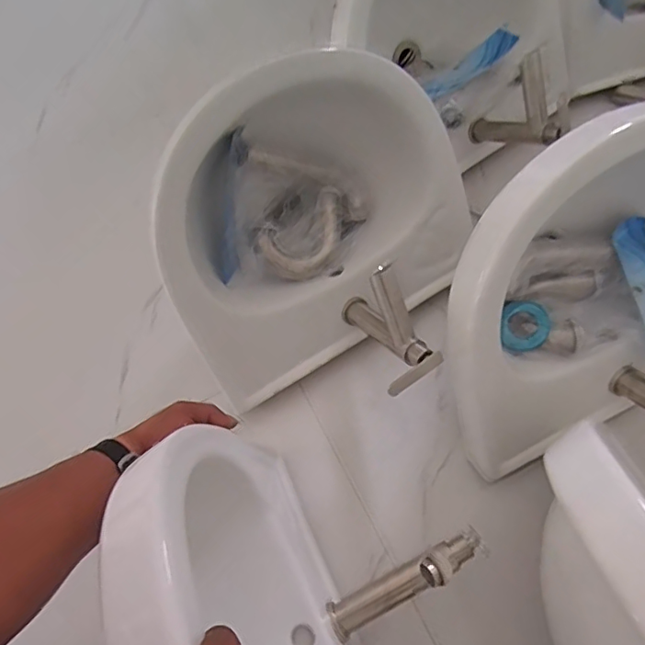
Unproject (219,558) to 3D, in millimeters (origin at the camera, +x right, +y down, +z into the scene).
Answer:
(-101, 230, 517)

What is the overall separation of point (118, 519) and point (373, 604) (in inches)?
11.61

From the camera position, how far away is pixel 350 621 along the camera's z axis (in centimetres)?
54.3

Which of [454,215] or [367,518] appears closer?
[367,518]

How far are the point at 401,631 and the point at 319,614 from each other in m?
0.11

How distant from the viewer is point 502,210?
497 millimetres

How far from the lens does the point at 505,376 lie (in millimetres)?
560

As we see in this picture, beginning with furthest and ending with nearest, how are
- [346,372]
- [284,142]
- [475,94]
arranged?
[475,94]
[346,372]
[284,142]

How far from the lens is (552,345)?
633 millimetres

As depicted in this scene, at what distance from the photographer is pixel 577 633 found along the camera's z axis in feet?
1.50

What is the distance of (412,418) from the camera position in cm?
69.9

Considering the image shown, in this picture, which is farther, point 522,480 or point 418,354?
point 522,480

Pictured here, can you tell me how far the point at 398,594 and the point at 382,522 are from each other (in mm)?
113

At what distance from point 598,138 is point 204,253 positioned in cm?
43.5

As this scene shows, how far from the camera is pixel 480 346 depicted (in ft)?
1.77

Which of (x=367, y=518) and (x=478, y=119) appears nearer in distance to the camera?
(x=367, y=518)

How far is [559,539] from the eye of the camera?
47.2 cm

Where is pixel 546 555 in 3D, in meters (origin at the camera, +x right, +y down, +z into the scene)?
(0.203, 0.211, 0.479)

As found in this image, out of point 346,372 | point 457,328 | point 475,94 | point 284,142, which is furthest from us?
point 475,94

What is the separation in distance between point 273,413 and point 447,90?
545 millimetres

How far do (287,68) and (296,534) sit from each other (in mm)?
510

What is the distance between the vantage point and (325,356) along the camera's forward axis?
71.7cm

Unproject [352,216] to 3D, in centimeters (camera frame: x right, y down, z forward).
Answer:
(4.1, -14.6, 72.7)
